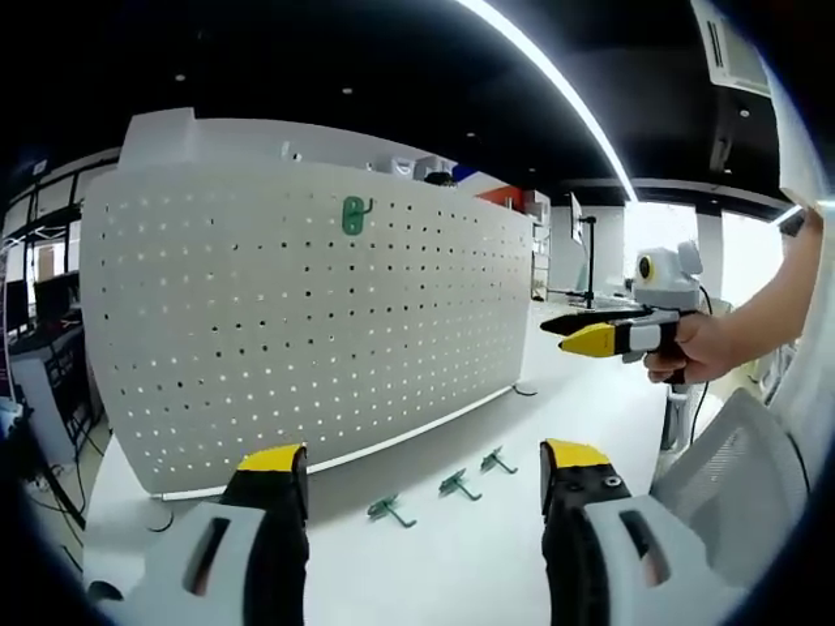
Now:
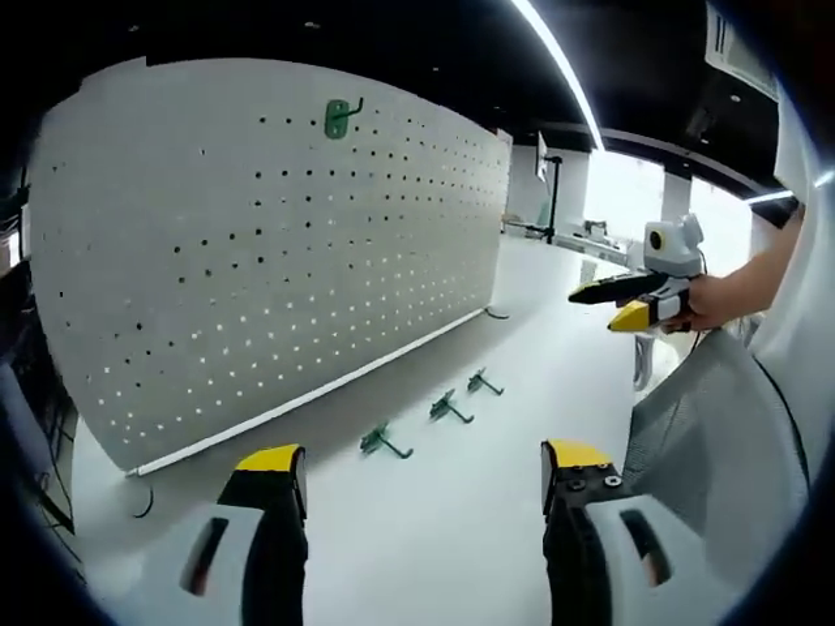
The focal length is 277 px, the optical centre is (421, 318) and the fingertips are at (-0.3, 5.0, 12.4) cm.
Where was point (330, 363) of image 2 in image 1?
[351, 436]
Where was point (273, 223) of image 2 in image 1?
[298, 313]
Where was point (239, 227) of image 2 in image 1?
[268, 315]
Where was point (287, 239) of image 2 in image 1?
[311, 328]
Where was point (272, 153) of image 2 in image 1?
[293, 250]
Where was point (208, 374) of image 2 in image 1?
[237, 433]
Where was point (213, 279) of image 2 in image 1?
[244, 357]
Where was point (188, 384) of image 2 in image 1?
[218, 437]
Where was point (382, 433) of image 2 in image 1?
[390, 503]
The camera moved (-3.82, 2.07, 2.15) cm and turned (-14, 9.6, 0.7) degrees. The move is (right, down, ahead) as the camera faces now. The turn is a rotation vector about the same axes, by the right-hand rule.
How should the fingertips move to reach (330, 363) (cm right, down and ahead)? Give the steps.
Same point in image 1: (351, 436)
Lens distortion: too large to triangulate
Depth ~ 32.3 cm
Right of the camera ~ -11.1 cm
Down from the camera ~ 5.4 cm
Offset = (right, down, depth) - fingertips = (-11.1, 5.4, 32.3) - (-0.3, 5.0, 12.4) = (-10.8, 0.4, 19.9) cm
Between the fingers? no
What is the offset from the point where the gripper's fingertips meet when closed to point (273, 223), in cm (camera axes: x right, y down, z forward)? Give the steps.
Same point in image 1: (298, 313)
Lens distortion: too large to triangulate
Depth ~ 21.3 cm
Right of the camera ~ -13.4 cm
Down from the camera ~ -8.6 cm
Offset = (right, down, depth) - fingertips = (-13.4, -8.6, 21.3) - (-0.3, 5.0, 12.4) = (-13.1, -13.6, 8.9) cm
Between the fingers? no
